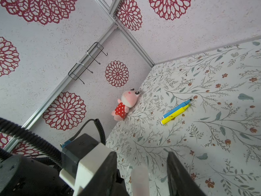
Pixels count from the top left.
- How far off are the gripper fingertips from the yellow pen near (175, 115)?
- ~32.4 cm
